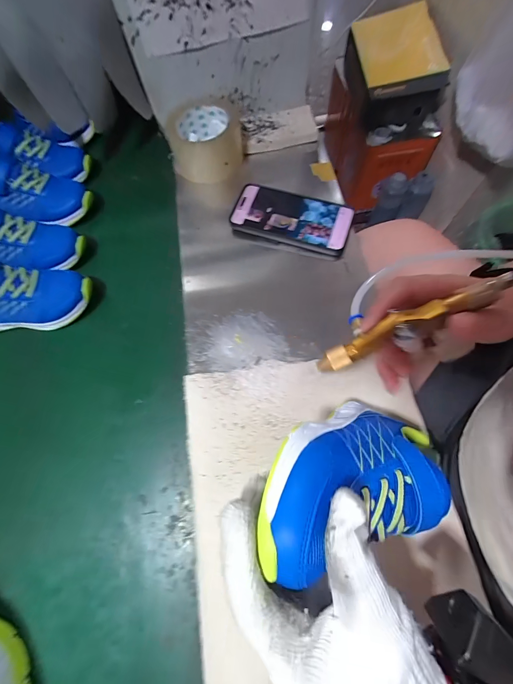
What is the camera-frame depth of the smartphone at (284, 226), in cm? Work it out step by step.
Edge pixels: (233, 207), (349, 235)
Real size across the line of sight ≈ 16.5 cm
Apparent size = √((349 - 233)² + (235 - 207)²) = 119 px
Focal length ≈ 300 px
Distance from the camera = focal length · real size / apparent size = 300 · 16.5 / 119 = 41.6 cm
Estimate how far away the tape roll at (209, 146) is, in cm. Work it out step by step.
Edge pixels: (204, 98), (204, 184)
Real size across the line of sight ≈ 13.0 cm
Apparent size = 184 - 98 = 86 px
Distance from the camera = focal length · real size / apparent size = 300 · 13.0 / 86 = 45.3 cm
